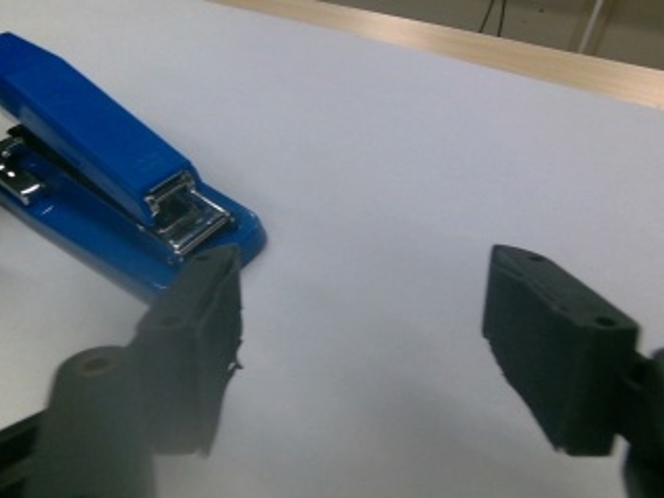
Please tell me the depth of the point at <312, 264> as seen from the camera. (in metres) 0.167
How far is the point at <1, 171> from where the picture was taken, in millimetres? 185
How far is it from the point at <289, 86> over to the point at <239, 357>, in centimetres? 17.7
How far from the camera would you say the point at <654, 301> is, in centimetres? 15.2
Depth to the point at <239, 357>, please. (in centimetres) 14.1
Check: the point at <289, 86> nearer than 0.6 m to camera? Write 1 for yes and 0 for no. 1
